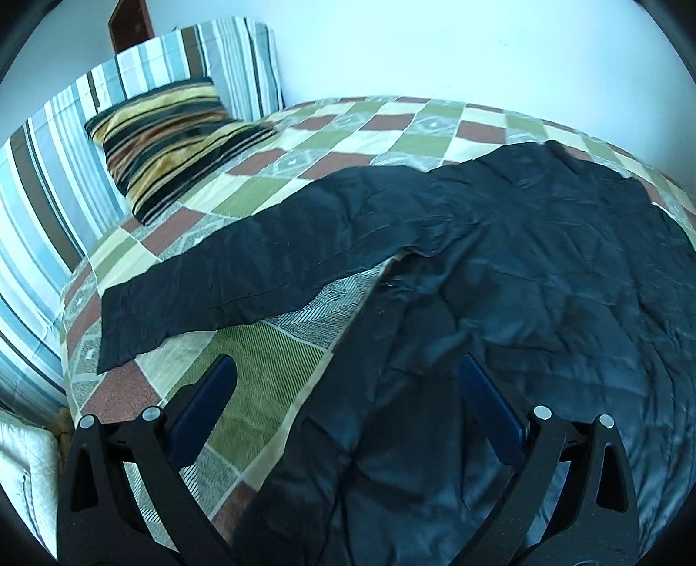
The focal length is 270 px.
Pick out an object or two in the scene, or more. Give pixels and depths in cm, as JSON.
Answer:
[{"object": "striped pillow", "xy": [170, 135], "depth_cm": 46.2}, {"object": "dark garment", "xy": [500, 279], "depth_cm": 18.2}, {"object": "bed", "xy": [383, 131], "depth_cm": 48.0}]

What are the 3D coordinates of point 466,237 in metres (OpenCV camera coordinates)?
(0.101, -0.038, 0.217)

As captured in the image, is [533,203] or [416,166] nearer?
[533,203]

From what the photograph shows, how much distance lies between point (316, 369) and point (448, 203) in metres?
0.185

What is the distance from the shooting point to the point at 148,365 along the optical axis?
0.195 metres

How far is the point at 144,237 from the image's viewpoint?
0.370 metres

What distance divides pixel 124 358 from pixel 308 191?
26.8 centimetres

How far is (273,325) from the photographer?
216 millimetres

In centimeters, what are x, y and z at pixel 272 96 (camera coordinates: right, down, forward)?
(-30.0, -71.8, 83.7)

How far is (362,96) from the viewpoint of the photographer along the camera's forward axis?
713mm

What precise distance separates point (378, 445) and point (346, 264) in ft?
0.454

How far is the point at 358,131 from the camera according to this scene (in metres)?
0.500

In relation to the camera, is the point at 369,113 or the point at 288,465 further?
the point at 369,113

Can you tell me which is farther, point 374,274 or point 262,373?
point 374,274

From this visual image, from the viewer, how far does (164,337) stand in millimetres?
194

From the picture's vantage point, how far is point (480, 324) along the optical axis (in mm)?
162

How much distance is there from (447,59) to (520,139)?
0.366 metres

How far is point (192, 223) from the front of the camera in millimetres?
368
